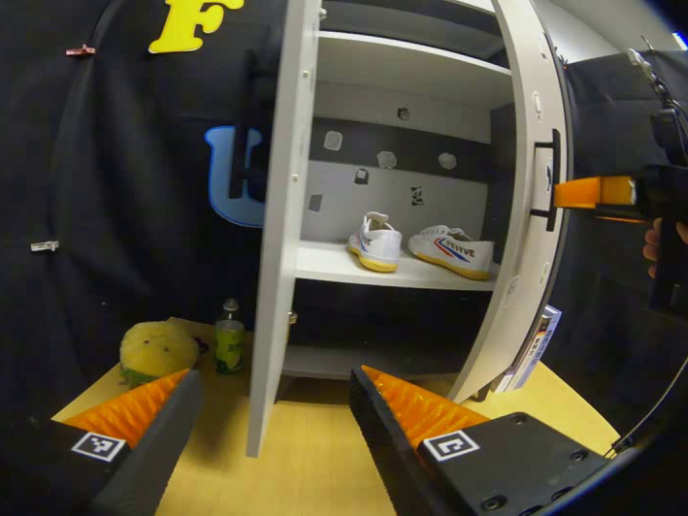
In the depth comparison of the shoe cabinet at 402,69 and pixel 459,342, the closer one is the shoe cabinet at 402,69.
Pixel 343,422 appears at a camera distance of 20 in.
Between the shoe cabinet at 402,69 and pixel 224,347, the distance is 30 in.
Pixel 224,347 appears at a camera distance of 24 in.
